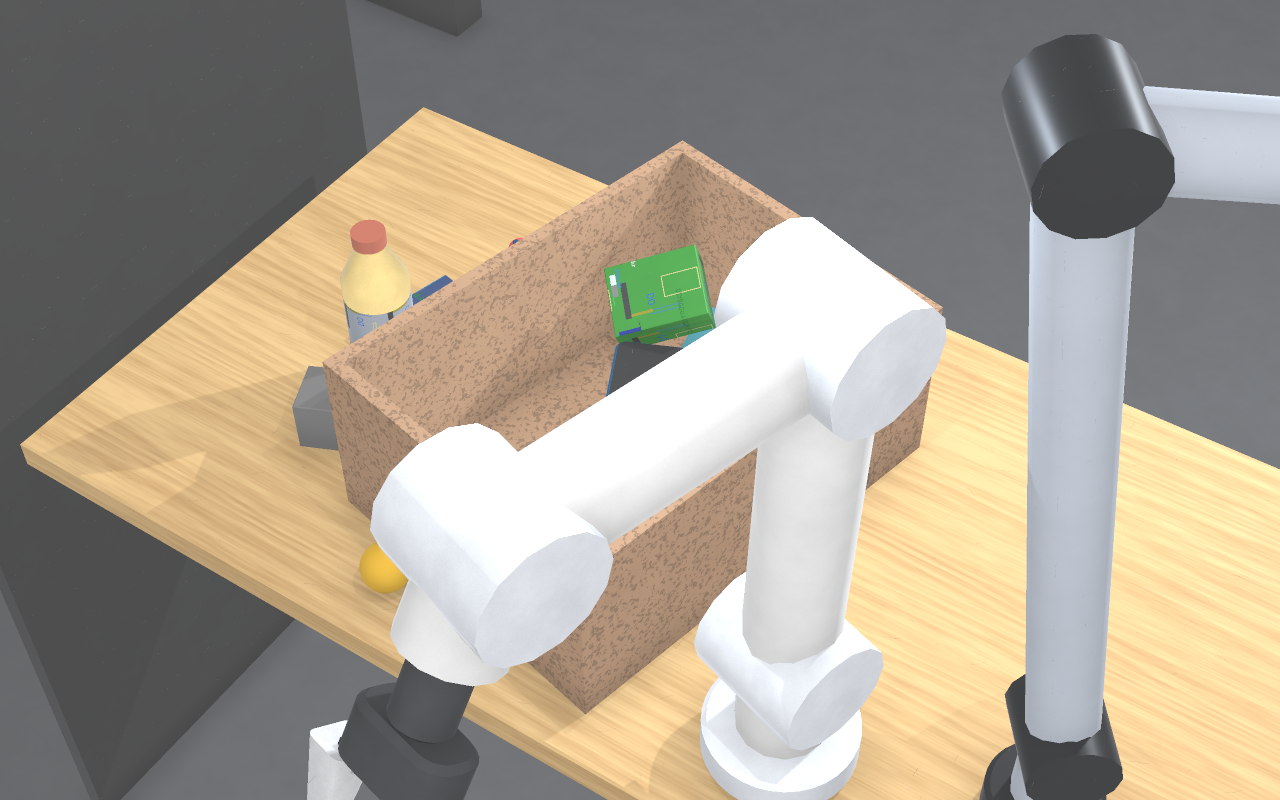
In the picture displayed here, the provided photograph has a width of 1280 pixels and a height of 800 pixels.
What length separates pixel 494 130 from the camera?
3.03m

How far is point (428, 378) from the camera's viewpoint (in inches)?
58.80

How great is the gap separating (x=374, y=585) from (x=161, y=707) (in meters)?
0.82

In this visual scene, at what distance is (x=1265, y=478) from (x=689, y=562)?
53.8 cm

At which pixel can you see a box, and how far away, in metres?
(659, 297), 1.524 metres

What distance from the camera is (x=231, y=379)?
1.63 m

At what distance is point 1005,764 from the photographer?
1.31 meters

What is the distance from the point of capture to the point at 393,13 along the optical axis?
3.26 m

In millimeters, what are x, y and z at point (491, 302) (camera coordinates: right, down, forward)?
(-125, -82, 1499)

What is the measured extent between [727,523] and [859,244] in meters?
1.52

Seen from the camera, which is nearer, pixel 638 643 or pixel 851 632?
pixel 851 632

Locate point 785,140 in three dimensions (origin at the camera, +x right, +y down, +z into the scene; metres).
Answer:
(0.246, -0.438, 3.006)

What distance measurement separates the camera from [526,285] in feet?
4.99

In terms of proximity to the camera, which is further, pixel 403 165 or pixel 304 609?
pixel 403 165

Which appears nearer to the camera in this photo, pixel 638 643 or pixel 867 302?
pixel 867 302

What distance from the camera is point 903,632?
1.43 meters

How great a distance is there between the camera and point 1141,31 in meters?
3.22

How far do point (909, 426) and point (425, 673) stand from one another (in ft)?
2.15
